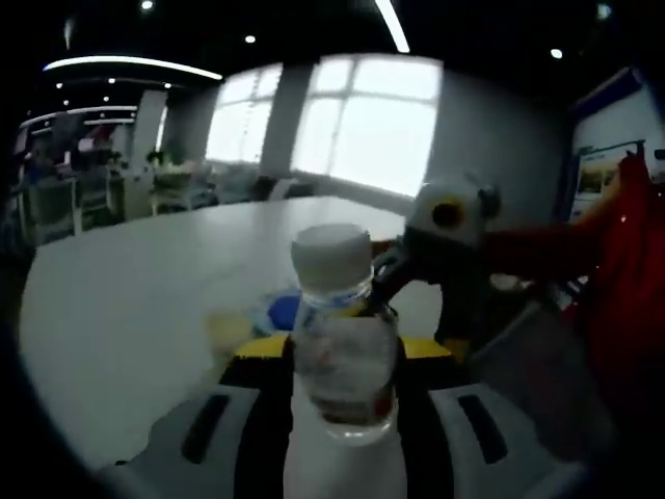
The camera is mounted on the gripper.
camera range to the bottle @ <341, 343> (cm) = 8.1
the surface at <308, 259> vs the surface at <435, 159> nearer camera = surface at <308, 259>
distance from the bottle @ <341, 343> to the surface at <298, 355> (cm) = 2.5
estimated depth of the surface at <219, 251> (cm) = 59.6
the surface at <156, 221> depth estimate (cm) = 67.0
